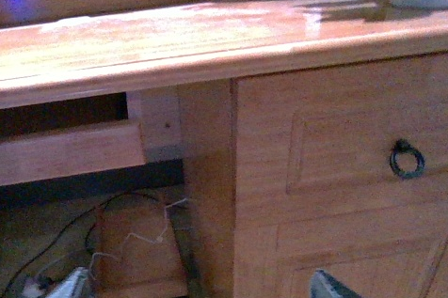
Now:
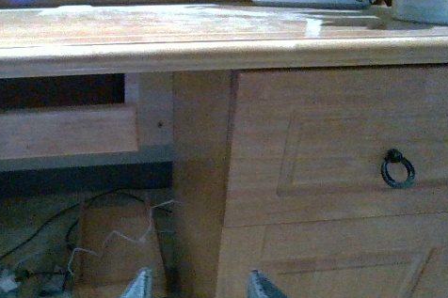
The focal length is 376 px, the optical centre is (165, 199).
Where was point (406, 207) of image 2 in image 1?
[418, 195]
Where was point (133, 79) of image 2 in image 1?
[134, 96]
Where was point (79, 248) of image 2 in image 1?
[98, 253]
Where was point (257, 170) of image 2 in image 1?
[264, 172]
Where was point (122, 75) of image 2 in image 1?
[123, 93]
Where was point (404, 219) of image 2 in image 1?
[417, 207]
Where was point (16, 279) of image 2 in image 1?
[40, 287]
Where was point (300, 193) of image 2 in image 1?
[309, 190]
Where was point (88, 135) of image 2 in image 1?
[95, 154]
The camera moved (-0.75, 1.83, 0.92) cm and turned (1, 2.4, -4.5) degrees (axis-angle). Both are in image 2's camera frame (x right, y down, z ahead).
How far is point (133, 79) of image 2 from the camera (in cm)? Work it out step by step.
Same point in image 1: (134, 96)
Lens distortion: small
Without the rotation = (134, 96) rotated by (-1, -2.4, 4.5) degrees = (126, 100)
Shift in y = 100 - 79 = 21 px
Pixels from centre = 100 - 199 = -99 px
Depth = (focal length * move down - pixels from centre * move ahead) / shift = (376 * 1.83 - (-99) * 0.92) / 21 = (688.08 - (-91.08)) / 21 = 779.16 / 21 = 37.1 cm
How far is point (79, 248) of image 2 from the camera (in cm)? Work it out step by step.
Same point in image 1: (98, 253)
Lens distortion: small
Without the rotation = (98, 253) rotated by (-1, -2.4, 4.5) degrees = (77, 254)
Shift in y = 254 - 248 = 6 px, too small to triangulate
Depth ≈ 111.2 cm
